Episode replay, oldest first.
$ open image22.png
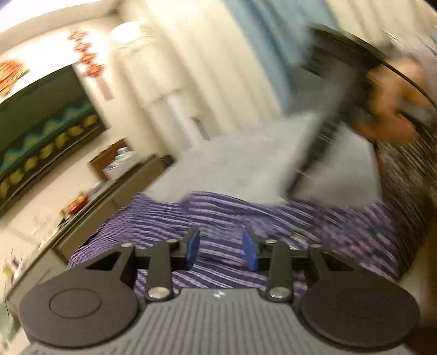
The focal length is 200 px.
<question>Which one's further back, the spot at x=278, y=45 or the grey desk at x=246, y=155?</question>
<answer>the spot at x=278, y=45</answer>
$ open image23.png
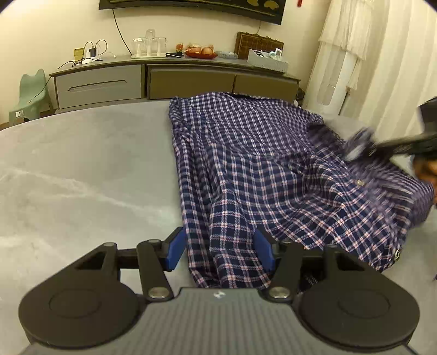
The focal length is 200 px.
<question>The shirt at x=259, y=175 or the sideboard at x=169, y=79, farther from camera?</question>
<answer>the sideboard</answer>
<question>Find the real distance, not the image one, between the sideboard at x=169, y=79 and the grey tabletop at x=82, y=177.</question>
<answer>115.7cm</answer>
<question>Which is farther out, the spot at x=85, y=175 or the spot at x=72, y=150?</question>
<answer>the spot at x=72, y=150</answer>
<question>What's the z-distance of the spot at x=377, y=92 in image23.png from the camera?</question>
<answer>125.4cm</answer>
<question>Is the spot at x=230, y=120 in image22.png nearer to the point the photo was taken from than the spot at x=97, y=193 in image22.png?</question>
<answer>no</answer>
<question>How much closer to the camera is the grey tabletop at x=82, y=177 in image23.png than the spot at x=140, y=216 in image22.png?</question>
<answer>25.2cm</answer>
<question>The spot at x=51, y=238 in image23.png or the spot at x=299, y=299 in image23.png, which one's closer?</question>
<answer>the spot at x=299, y=299 in image23.png</answer>
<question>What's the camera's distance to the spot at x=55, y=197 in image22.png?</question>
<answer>124.8cm</answer>
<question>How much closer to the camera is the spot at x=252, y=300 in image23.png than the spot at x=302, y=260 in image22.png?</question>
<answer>2.8cm</answer>
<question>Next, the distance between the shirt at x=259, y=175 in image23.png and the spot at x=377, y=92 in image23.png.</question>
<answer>186.8cm</answer>
